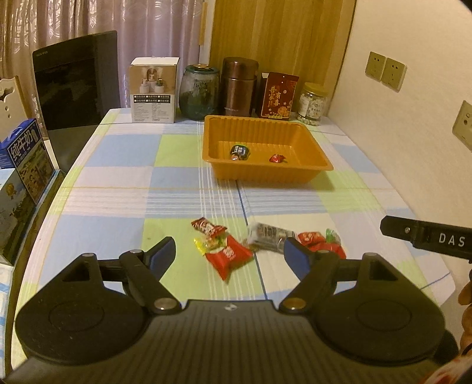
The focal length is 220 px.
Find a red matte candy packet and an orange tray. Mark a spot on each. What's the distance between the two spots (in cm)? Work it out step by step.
Red matte candy packet: pixel (202, 224), depth ≈ 34.4 cm
Orange tray: pixel (266, 138), depth ≈ 57.8 cm
Difference across the image ≈ 23.6 cm
Depth difference = 57.8 - 34.4 = 23.4 cm
Distance = sqrt(difference across the image^2 + depth difference^2) = sqrt(23.6^2 + 23.4^2) = 33.2 cm
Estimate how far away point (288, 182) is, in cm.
47.2
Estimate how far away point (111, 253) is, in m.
0.291
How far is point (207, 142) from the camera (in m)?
0.442
